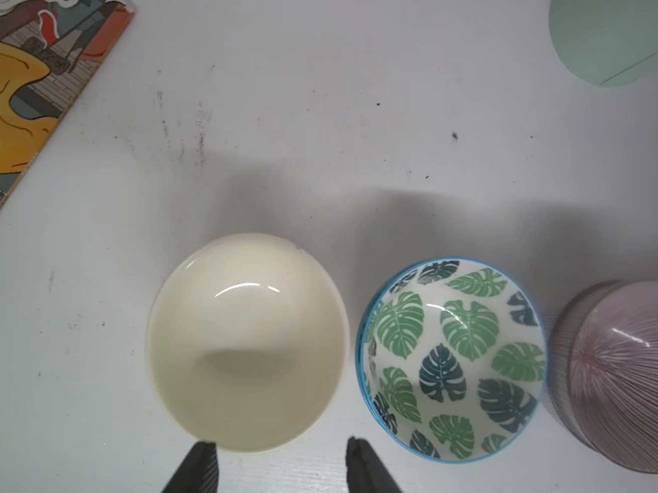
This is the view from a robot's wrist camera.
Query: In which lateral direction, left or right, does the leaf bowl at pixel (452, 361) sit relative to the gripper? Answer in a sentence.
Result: Relative to the gripper, the leaf bowl at pixel (452, 361) is on the right.
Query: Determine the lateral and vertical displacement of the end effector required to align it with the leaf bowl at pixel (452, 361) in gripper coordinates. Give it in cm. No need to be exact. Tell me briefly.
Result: Shift 13cm right and 9cm down.
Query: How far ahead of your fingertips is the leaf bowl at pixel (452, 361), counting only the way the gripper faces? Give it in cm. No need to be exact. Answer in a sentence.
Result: Depth-wise, along the approach, the leaf bowl at pixel (452, 361) lies in front of the fingers by 14cm.
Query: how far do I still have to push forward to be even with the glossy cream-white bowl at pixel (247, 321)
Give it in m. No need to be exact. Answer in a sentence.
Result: The approach-axis offset between the TCP and the glossy cream-white bowl at pixel (247, 321) is 0.13m.
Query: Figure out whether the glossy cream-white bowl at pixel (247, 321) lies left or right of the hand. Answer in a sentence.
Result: With respect to the fingers, the glossy cream-white bowl at pixel (247, 321) is located on the left.
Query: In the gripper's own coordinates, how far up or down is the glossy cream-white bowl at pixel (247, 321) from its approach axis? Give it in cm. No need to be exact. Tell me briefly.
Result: The gripper should go 5cm down.
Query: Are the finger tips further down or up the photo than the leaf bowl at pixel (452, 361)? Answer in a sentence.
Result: In the photo, the finger tips appear further down.
